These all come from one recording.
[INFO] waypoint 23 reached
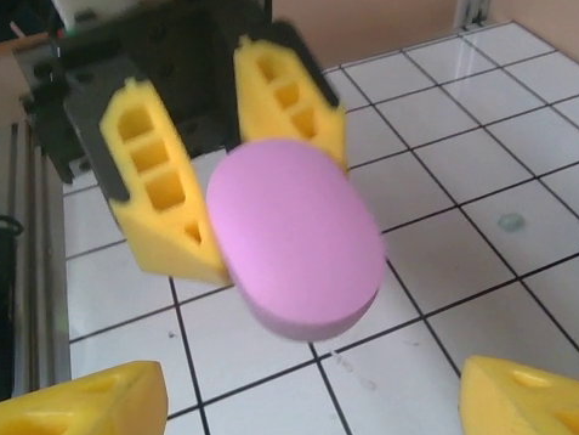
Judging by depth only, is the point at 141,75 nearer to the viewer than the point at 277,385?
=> yes
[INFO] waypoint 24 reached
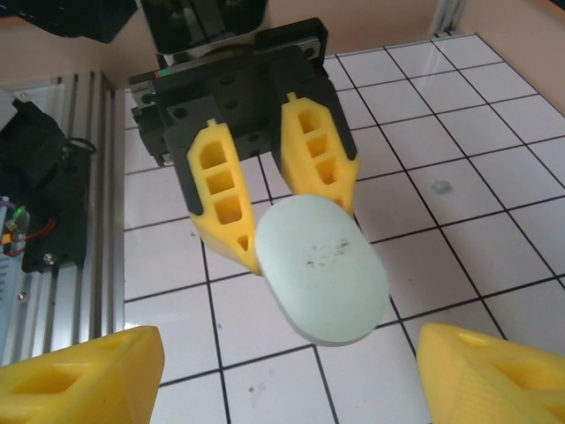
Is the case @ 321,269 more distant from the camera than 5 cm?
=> yes
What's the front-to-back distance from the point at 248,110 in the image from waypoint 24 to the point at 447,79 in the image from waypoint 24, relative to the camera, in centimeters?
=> approx. 44.9 cm
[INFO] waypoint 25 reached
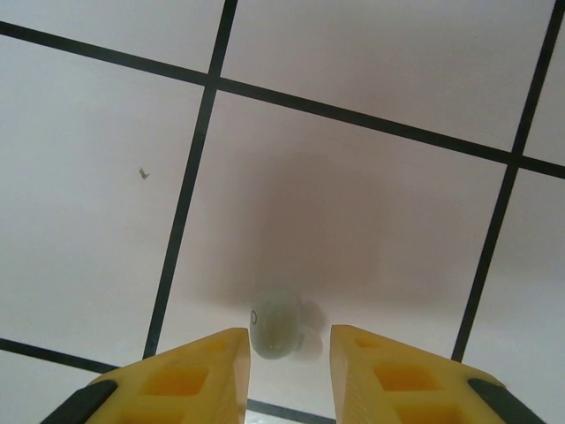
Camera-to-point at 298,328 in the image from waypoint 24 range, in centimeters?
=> approx. 11.7 cm
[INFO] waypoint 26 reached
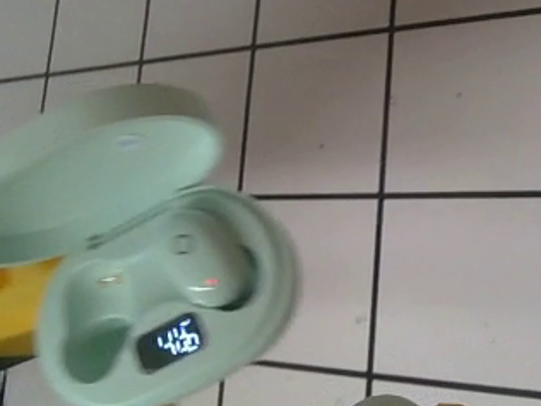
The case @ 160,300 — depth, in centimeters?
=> approx. 14.6 cm
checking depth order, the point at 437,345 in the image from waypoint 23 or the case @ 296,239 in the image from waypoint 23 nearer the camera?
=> the case @ 296,239 in the image from waypoint 23
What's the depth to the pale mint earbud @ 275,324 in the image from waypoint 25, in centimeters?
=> approx. 10.0 cm
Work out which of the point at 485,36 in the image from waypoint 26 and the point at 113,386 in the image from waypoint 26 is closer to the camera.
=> the point at 113,386 in the image from waypoint 26
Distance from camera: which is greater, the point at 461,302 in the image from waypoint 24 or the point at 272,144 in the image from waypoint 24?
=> the point at 461,302 in the image from waypoint 24
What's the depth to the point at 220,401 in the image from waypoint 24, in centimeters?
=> approx. 34.2 cm
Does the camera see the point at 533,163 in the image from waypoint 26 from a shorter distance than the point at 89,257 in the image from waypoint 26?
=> no
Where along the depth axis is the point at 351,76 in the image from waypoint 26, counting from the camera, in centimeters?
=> approx. 40.5 cm
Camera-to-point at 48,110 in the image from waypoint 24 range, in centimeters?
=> approx. 59.1 cm
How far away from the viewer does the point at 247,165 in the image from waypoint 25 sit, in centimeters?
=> approx. 11.1 cm
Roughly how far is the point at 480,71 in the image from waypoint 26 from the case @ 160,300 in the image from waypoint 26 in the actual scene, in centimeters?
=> approx. 27.0 cm
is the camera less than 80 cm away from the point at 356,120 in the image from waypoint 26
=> yes
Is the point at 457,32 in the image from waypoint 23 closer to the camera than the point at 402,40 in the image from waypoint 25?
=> no
